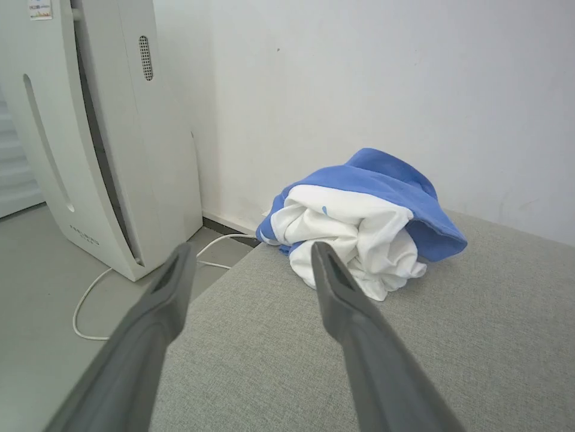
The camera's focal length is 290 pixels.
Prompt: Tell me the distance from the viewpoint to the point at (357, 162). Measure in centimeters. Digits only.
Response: 34.2

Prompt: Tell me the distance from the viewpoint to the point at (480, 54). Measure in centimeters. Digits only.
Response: 50.3

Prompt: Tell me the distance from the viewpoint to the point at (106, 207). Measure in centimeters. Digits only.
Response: 66.7

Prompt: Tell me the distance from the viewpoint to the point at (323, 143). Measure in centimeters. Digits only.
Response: 71.8

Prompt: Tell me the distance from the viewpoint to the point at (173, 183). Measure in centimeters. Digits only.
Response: 81.2

